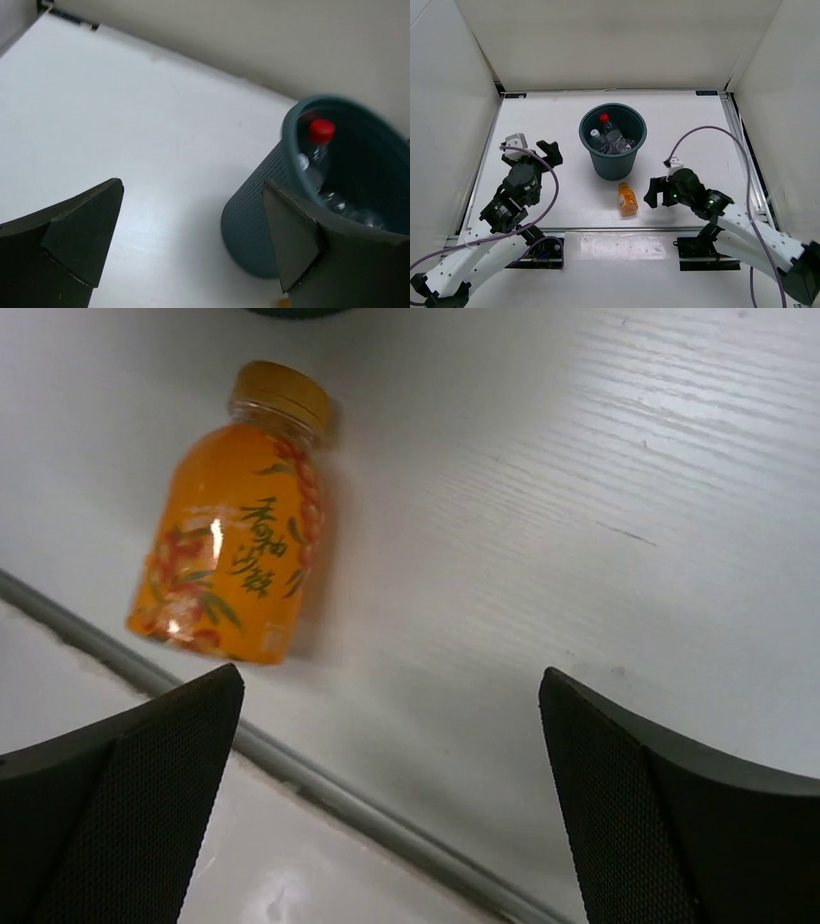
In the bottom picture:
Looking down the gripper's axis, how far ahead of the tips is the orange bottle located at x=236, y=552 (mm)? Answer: Close to 49 mm.
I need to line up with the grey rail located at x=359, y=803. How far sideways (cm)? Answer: From here, 1.8 cm left.
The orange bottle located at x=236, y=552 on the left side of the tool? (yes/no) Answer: yes
